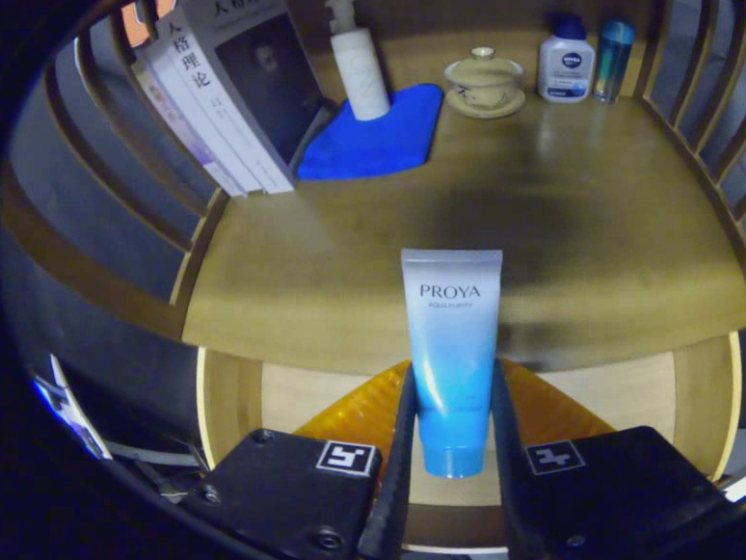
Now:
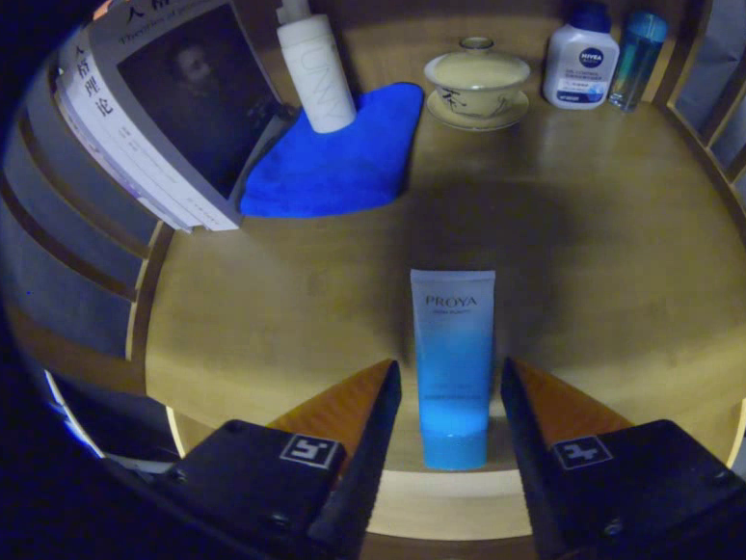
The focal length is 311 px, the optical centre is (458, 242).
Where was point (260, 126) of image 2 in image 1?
[312, 114]
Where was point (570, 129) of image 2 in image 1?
[560, 120]
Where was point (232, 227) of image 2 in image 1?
[288, 189]
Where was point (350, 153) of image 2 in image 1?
[388, 131]
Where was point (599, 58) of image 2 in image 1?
[578, 60]
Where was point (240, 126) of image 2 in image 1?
[296, 112]
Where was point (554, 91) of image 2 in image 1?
[545, 88]
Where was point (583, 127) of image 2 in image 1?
[572, 118]
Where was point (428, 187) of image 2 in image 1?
[448, 158]
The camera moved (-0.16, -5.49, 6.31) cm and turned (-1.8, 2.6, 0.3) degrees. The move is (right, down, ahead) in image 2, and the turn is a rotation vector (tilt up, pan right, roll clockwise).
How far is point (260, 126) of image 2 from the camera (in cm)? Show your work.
Match in image 1: (312, 114)
Lens distortion: too large to triangulate
Estimated depth: about 22.9 cm
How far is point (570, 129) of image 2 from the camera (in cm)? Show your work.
Match in image 1: (560, 120)
Lens distortion: too large to triangulate
Estimated depth: about 24.3 cm
